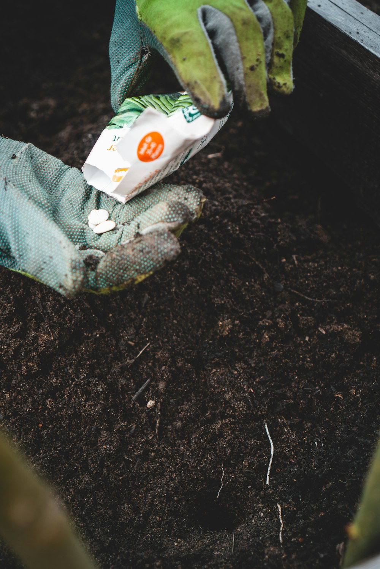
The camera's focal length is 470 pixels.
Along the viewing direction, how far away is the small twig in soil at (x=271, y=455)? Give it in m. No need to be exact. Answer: 0.42
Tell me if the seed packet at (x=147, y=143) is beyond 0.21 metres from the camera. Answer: Yes
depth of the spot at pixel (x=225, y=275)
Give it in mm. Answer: 504
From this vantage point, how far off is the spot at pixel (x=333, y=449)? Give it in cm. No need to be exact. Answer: 41
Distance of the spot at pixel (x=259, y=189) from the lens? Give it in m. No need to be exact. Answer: 0.59
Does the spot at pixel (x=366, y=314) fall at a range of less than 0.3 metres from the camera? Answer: No
